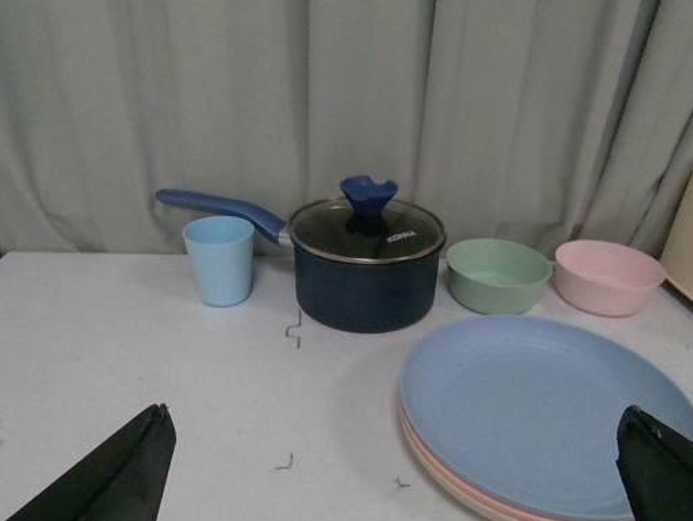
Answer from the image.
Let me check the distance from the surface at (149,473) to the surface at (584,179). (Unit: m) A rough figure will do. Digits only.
0.66
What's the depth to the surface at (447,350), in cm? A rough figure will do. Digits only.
51
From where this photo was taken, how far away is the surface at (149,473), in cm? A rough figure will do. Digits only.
9
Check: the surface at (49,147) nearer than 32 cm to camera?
no
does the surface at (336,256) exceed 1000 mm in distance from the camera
no
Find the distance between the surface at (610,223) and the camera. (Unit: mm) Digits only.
695
